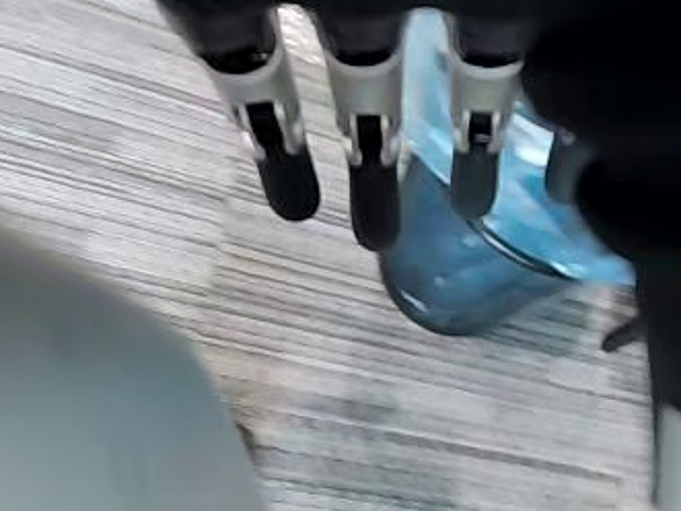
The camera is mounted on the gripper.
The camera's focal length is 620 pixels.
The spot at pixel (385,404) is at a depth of 23.2 inches.
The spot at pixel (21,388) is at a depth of 5.5 inches.
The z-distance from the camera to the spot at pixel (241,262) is 24.3 inches.
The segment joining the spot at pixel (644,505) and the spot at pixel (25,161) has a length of 27.1 inches.
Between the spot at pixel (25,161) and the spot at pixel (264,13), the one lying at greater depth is the spot at pixel (25,161).
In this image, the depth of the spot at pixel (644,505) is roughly 23.5 inches.
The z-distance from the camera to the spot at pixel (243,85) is 5.3 inches.
